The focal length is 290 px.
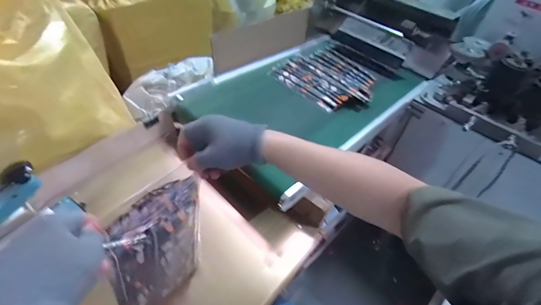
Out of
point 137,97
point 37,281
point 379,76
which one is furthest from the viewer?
point 137,97

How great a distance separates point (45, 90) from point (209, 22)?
87.5cm

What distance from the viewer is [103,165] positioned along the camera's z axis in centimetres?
78.7

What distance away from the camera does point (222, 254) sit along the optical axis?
2.036 ft

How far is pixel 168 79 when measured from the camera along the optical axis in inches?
42.79

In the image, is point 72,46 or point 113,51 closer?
point 72,46

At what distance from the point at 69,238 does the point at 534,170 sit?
93.4cm

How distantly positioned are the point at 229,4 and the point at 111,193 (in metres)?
1.19

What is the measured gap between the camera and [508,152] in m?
0.70

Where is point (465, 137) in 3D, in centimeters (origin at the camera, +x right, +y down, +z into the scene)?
(51.2, -3.8, 75.3)

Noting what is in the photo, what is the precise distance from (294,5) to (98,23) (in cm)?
163.8

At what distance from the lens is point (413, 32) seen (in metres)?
0.95

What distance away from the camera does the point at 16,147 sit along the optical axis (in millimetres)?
536

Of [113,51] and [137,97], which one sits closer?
[137,97]

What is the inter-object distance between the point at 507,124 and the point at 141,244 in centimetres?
88.7

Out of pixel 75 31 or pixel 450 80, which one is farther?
pixel 450 80

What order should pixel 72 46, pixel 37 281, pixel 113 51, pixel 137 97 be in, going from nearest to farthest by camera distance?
1. pixel 37 281
2. pixel 72 46
3. pixel 137 97
4. pixel 113 51

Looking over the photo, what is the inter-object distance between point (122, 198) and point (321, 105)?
627 millimetres

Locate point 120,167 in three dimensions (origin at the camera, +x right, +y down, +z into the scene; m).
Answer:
(-0.423, 0.041, 0.810)

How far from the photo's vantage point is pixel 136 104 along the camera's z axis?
3.378 feet

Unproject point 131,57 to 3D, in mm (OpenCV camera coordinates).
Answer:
(-640, -435, 1317)

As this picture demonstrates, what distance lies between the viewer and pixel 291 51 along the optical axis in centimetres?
93.4

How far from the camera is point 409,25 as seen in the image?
3.433 ft
